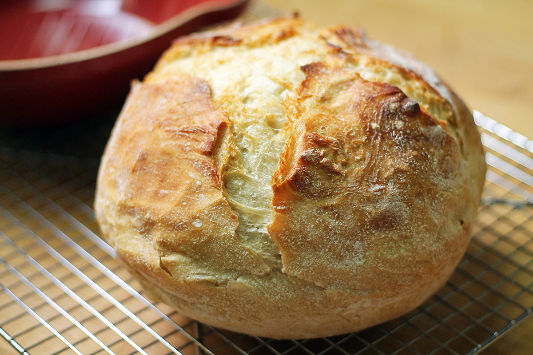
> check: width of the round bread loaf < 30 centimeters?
Yes.
